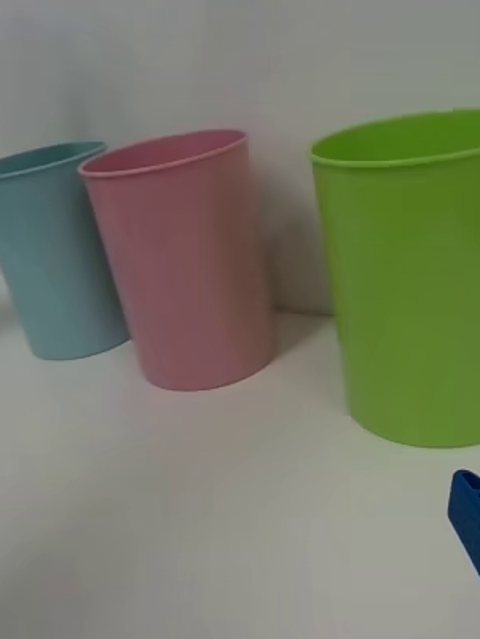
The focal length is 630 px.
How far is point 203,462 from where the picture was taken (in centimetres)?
51.1

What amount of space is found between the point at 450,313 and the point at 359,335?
0.226 ft

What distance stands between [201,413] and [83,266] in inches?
8.43

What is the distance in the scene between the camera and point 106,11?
656 mm

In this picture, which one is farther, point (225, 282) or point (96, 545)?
point (225, 282)

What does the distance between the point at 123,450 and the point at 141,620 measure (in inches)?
7.01

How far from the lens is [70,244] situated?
0.647 meters

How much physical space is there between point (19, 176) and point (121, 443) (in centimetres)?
27.8

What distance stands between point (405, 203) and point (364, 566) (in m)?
0.226

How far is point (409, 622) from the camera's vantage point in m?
0.356

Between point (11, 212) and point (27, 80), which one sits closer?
point (11, 212)

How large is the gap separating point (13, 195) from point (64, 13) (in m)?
0.233

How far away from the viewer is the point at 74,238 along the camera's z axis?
64.5cm

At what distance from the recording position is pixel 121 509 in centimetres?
47.7

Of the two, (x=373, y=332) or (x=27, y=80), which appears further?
(x=27, y=80)

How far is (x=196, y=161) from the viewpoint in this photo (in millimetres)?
493

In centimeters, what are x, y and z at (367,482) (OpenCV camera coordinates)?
(9.2, 11.8, 45.6)

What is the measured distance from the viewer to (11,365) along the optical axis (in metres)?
0.722

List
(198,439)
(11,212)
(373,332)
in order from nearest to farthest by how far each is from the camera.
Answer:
(373,332) → (198,439) → (11,212)

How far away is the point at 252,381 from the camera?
0.609 m

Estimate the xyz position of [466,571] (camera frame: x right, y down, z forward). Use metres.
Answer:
(0.135, 0.151, 0.378)

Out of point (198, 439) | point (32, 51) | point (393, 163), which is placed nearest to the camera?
point (393, 163)

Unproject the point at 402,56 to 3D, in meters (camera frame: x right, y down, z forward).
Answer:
(0.131, -0.213, 0.508)
